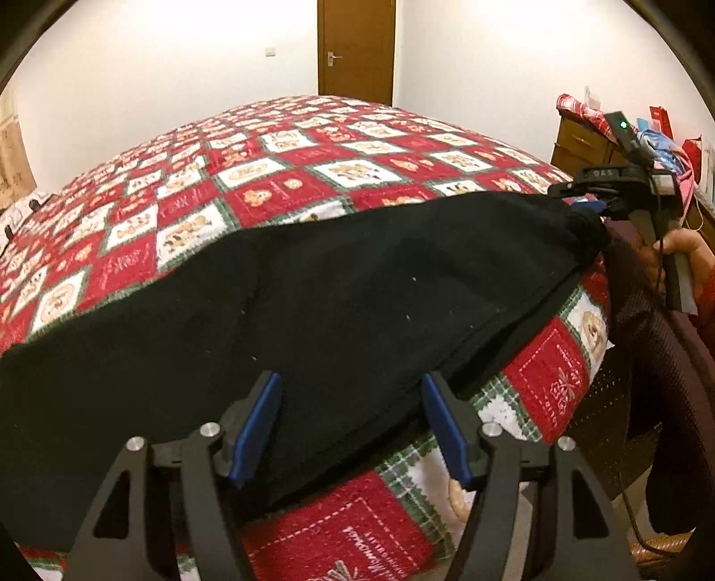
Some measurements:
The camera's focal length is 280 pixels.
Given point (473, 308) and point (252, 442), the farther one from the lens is point (473, 308).
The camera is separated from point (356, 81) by 2.035 m.
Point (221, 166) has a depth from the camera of 0.348 m.
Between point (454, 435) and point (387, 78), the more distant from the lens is point (387, 78).
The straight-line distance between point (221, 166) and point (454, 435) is 0.437 m.
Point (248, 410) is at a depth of 0.085 m.
